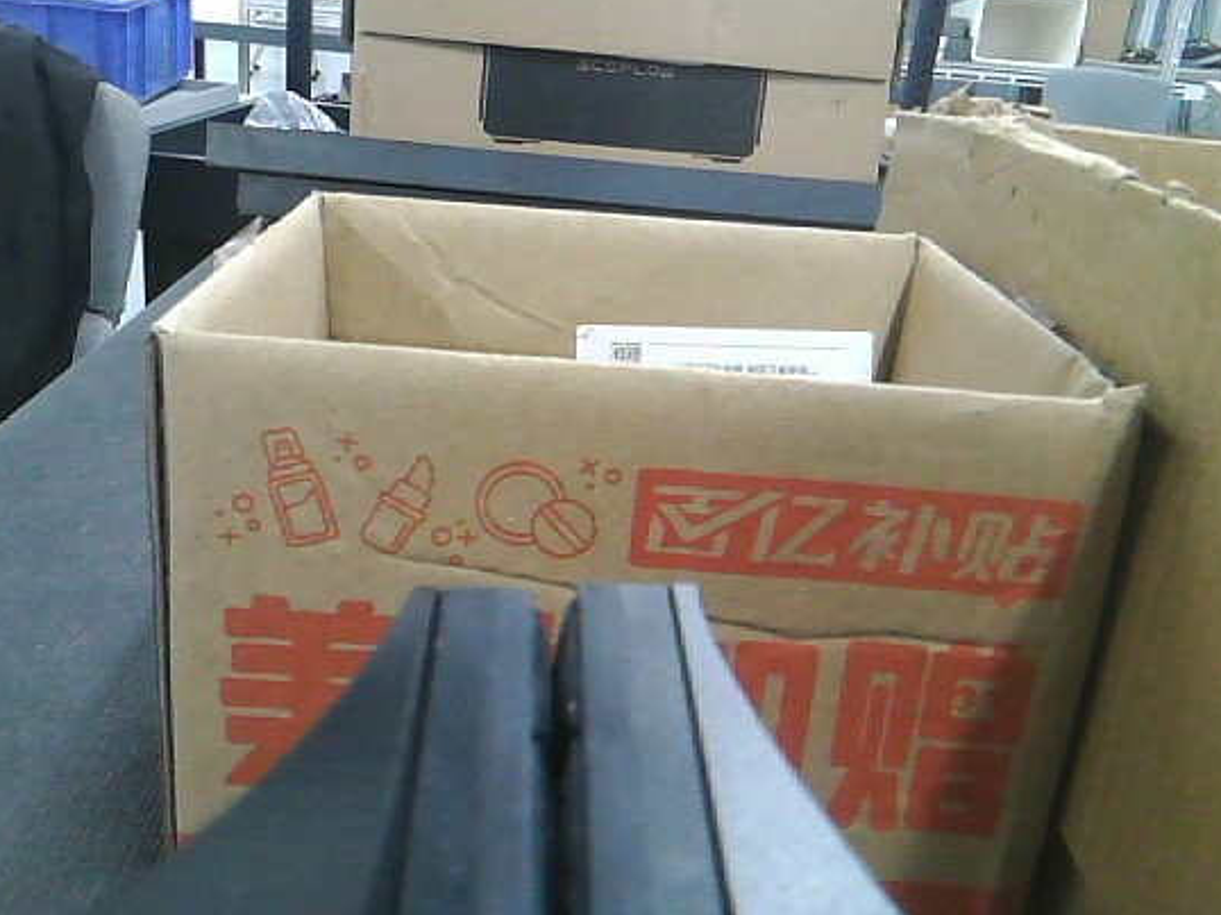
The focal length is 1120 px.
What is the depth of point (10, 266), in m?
1.116
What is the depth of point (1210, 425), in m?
0.212
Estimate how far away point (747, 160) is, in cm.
92.3
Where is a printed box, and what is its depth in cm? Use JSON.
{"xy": [627, 530], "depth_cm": 23.7}
